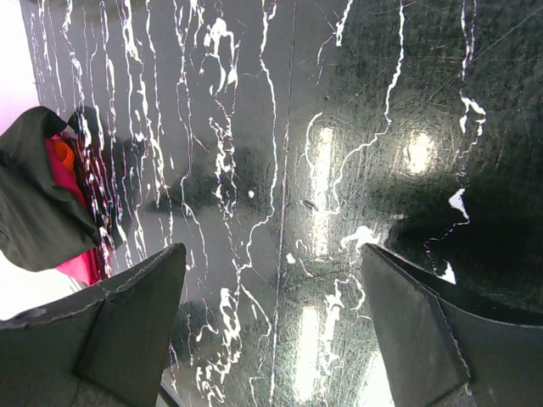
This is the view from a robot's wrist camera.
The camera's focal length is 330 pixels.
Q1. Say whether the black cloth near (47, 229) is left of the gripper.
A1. yes

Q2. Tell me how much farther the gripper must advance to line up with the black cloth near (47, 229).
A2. 192mm

